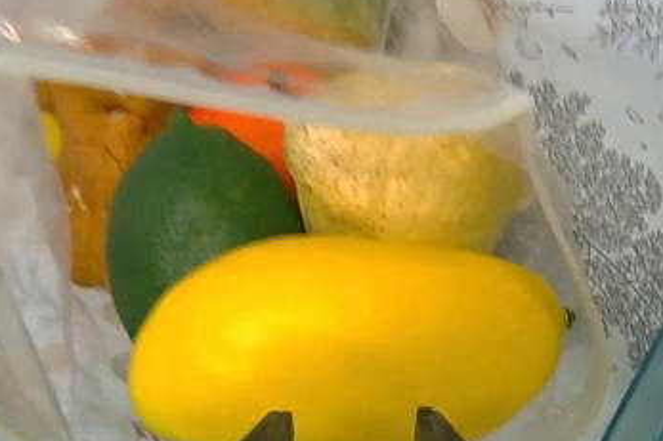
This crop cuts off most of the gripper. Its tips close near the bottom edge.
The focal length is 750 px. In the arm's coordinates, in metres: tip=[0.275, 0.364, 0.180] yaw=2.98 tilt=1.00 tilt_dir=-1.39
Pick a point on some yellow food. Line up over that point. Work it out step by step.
Yellow food: pixel (344, 333)
Going straight down, the gripper lands at: (551, 399)
Error right in the image ≈ -0.014 m
Error up in the image ≈ 0.020 m
Image right, in the arm's axes = (cos(yaw), sin(yaw)) = (cos(2.98), sin(2.98)) = (-0.987, 0.161)
Image up, in the arm's axes = (-sin(yaw), cos(yaw)) = (-0.161, -0.987)
Move = error right × image right + error up × image up = -0.014 × (-0.987, 0.161) + 0.020 × (-0.161, -0.987) = (0.011, -0.022) m
New position = tip + move = (0.275, 0.364) + (0.011, -0.022) = (0.286, 0.342) m
Length of the move = √(0.011² + (-0.022)²) = 0.025 m
Lined up already (within 0.02 m)? 0.025 ≥ 0.02, so no
